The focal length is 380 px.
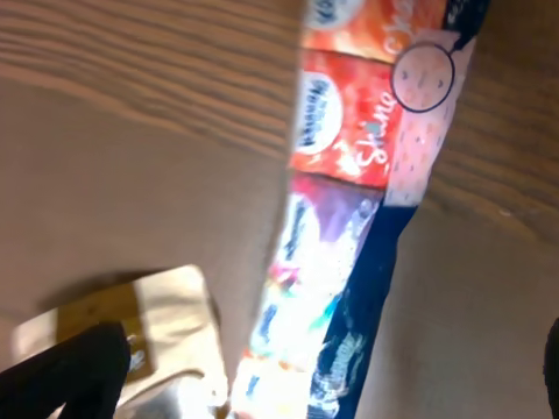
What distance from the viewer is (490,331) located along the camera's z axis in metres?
0.236

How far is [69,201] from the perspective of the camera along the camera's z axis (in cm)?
27.1

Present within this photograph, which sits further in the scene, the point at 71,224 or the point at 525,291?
the point at 71,224

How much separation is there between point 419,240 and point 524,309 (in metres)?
0.081

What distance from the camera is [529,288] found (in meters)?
0.221

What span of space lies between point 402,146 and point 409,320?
13.9 centimetres

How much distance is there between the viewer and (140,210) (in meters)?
0.261

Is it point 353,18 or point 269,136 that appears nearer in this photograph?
point 353,18

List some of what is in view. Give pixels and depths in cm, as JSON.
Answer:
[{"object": "tissue pack", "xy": [338, 151], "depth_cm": 16.2}]

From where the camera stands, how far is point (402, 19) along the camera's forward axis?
140 mm

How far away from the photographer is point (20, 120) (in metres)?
0.258

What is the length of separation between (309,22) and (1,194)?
0.254 metres

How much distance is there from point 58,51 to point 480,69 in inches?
9.62

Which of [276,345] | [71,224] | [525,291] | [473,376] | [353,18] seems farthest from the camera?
[71,224]

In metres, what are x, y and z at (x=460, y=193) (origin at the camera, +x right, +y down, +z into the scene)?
(0.105, -0.009, 0.212)

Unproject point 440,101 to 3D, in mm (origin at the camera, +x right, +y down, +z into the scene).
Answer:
(66, -44, 150)

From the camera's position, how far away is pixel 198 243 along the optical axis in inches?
10.23

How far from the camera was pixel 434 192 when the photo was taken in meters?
0.215
